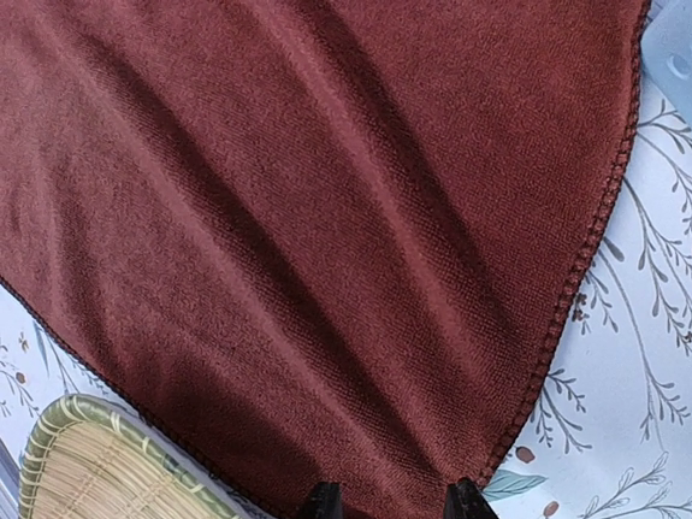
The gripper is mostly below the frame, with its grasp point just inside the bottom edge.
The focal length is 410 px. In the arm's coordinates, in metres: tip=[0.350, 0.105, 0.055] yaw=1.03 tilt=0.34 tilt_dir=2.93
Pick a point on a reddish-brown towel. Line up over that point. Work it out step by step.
Reddish-brown towel: pixel (311, 222)
Spot straight below the gripper: (406, 421)
Gap right in the picture ~ -0.030 m
Gap up in the picture ~ 0.069 m
Picture right, in the arm's axes = (cos(yaw), sin(yaw)) = (cos(1.03), sin(1.03)) = (0.515, 0.857)
Picture up, in the arm's axes = (-sin(yaw), cos(yaw)) = (-0.857, 0.515)
Move = gap right * picture right + gap up * picture up = -0.030 * (0.515, 0.857) + 0.069 * (-0.857, 0.515) = (-0.075, 0.010) m
Goal = tip + move = (0.350, 0.105) + (-0.075, 0.010) = (0.275, 0.115) m
Distance to move = sqrt((-0.075)**2 + 0.010**2) = 0.076 m
Lined up already (within 0.02 m)? 0.076 >= 0.02, so no
